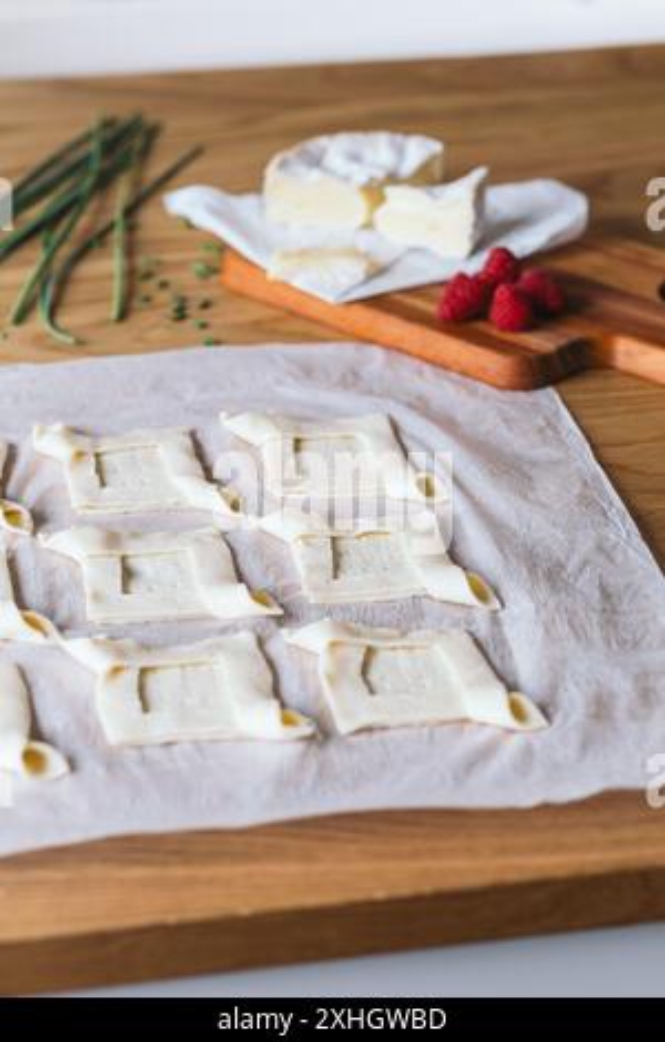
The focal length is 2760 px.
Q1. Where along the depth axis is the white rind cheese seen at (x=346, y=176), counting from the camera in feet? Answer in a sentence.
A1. Relative to the camera, the white rind cheese seen at (x=346, y=176) sits at a depth of 5.1 feet.

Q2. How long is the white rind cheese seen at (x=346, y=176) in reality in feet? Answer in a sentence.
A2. A ruler laid along the white rind cheese seen at (x=346, y=176) would read about 0.3 feet.

